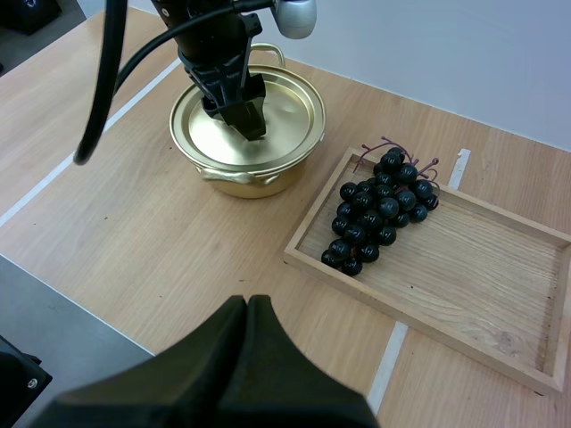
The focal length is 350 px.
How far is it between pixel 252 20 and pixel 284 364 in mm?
278

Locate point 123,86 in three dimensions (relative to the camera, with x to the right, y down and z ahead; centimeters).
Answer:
(-24.9, -19.8, 52.1)

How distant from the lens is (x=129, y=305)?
1.139 feet

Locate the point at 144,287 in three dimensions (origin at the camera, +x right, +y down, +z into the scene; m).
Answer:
(-0.148, 0.073, 0.357)

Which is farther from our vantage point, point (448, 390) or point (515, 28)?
point (515, 28)

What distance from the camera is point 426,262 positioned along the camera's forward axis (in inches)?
14.13

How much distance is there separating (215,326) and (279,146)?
287mm

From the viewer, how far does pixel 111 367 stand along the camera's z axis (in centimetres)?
95.9

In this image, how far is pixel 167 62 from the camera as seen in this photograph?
21.58 inches

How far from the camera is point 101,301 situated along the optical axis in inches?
13.77

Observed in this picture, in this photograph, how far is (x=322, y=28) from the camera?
480 millimetres

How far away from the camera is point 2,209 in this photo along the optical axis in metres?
0.409

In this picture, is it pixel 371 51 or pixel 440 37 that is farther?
pixel 371 51

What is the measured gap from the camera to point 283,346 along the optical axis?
82mm

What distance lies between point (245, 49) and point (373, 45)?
0.259 meters

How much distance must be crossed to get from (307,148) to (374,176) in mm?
107

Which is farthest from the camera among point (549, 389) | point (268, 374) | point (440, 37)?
point (440, 37)
